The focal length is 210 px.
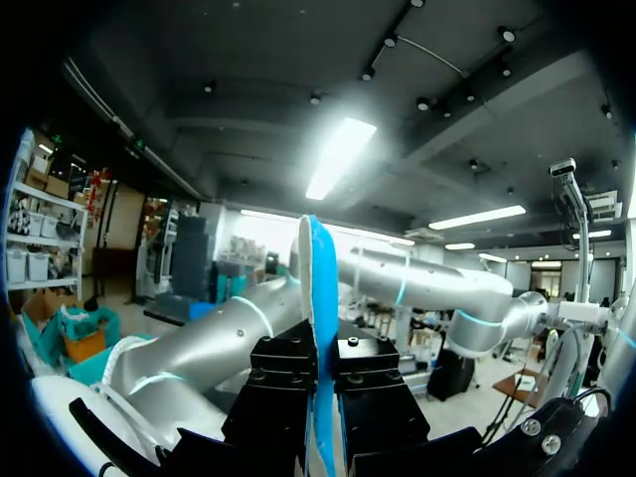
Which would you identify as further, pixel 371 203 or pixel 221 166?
pixel 371 203

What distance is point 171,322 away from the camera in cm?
110.4

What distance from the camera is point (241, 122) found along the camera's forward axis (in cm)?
218.5

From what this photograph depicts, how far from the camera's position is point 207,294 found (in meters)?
1.595

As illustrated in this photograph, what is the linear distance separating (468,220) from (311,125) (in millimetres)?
3005

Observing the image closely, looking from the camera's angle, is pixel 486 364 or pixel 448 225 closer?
pixel 486 364

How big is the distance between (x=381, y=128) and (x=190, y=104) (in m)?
2.622

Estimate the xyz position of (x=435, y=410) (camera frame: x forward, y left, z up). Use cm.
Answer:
(131.9, -102.1, -155.7)

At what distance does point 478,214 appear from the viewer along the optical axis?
2790 millimetres

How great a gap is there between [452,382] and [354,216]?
4.111 meters

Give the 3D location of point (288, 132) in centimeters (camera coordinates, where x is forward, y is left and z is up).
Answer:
(239.9, 50.0, 146.3)

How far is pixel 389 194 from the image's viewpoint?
402.9 cm

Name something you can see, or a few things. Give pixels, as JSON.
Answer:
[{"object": "blue insole", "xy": [319, 283]}]

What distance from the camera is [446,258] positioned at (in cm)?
544.0

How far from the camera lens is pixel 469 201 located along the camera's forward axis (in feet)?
10.852

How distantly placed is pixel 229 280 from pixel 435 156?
306.7 centimetres

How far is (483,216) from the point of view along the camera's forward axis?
9.034 ft
